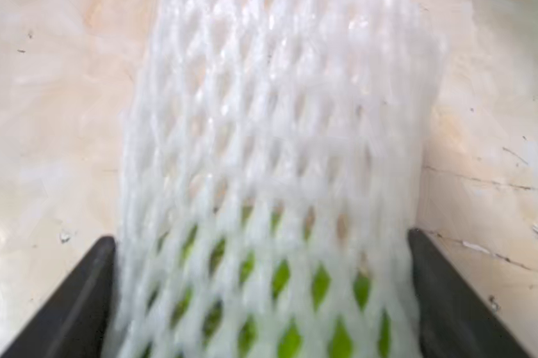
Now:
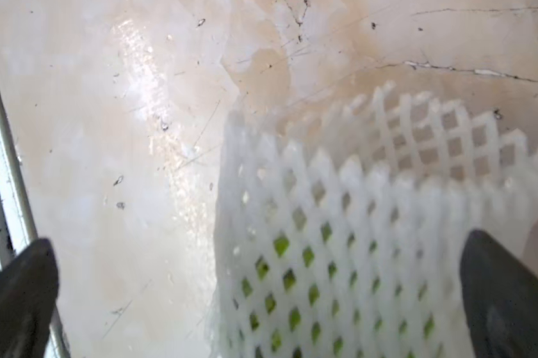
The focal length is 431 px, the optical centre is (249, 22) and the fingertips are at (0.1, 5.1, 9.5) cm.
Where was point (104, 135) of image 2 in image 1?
out of view
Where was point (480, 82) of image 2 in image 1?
[470, 258]
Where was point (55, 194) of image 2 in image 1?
out of view
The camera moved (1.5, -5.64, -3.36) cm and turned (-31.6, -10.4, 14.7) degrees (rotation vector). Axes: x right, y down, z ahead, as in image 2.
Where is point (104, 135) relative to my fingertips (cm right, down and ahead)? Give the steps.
Match in image 1: out of view, so can't triangulate
Estimated depth ~ 20.6 cm
Right of the camera ~ -7.0 cm
Down from the camera ~ 5.1 cm
Offset = (right, down, depth) - fingertips = (-7.0, 5.1, 20.6) - (0.1, 5.1, 9.5) = (-7.1, 0.0, 11.1) cm
Between the fingers? no
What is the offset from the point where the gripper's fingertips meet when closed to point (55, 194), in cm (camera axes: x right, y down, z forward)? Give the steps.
Match in image 1: out of view, so can't triangulate
Estimated depth ~ 20.6 cm
Right of the camera ~ -9.3 cm
Down from the camera ~ 7.7 cm
Offset = (right, down, depth) - fingertips = (-9.3, 7.7, 20.6) - (0.1, 5.1, 9.5) = (-9.4, 2.6, 11.1) cm
Between the fingers? no
